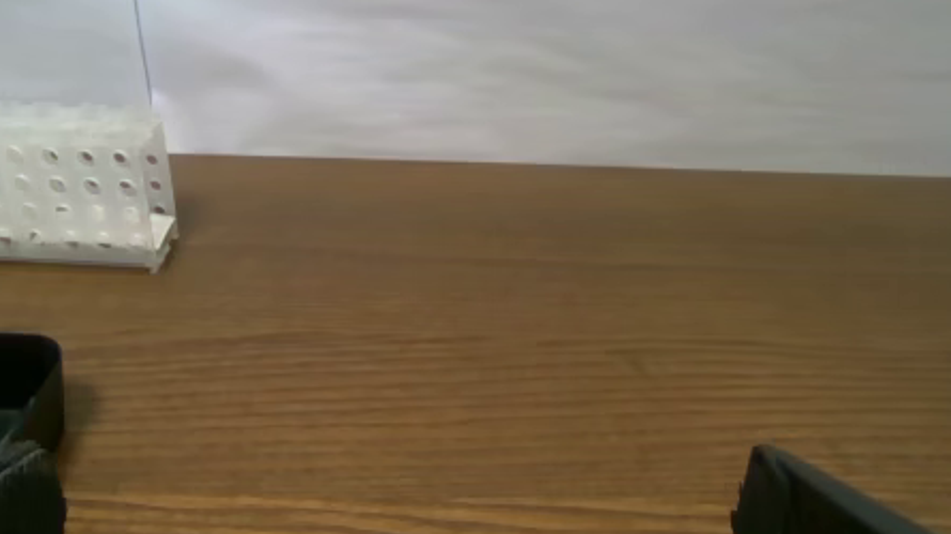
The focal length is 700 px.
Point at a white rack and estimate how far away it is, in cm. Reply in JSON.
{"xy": [30, 182], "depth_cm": 43.3}
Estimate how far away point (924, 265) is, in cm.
51.0
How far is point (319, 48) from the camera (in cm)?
57.8
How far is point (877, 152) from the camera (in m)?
0.639
